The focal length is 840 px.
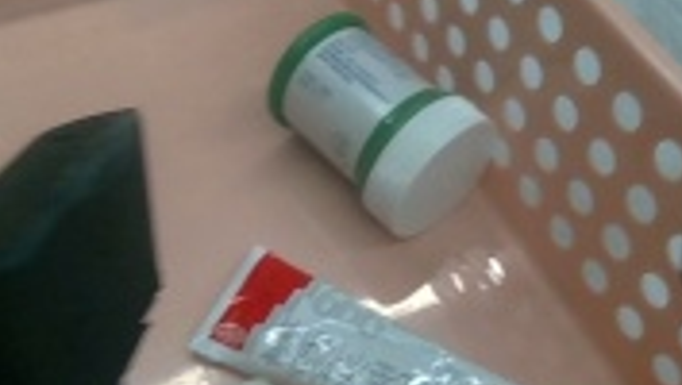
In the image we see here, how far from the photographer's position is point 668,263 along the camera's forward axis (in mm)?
186

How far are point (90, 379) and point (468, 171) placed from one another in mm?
159

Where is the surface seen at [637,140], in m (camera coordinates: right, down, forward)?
(0.066, -0.011, 0.182)

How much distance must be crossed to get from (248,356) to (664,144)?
4.34 inches

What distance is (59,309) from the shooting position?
3.21 inches

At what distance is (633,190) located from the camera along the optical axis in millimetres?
189

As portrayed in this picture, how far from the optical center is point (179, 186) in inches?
9.64

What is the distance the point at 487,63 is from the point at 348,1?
79 millimetres

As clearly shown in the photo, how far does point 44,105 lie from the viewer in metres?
0.26

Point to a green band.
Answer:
[379, 148]

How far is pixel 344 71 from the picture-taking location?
0.23 metres

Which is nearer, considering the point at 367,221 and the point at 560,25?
the point at 560,25

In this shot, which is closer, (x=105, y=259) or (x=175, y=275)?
(x=105, y=259)

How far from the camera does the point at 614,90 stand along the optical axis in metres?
0.18

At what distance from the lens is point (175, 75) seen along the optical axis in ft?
0.89

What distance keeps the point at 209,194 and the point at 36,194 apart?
6.22 inches

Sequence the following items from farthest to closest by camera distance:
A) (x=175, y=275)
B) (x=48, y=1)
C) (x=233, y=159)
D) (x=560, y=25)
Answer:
1. (x=48, y=1)
2. (x=233, y=159)
3. (x=175, y=275)
4. (x=560, y=25)

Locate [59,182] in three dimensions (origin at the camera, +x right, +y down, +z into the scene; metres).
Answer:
(-0.029, -0.001, 0.088)
